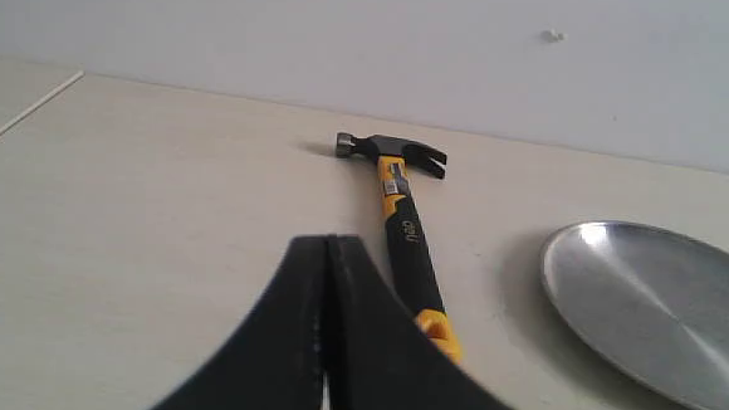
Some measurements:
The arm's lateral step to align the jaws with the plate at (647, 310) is 0.23 metres right.
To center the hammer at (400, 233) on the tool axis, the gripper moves 0.06 metres right and 0.17 metres down.
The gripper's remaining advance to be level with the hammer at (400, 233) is 0.30 metres.
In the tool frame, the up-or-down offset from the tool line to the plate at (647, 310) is 0.22 metres down.
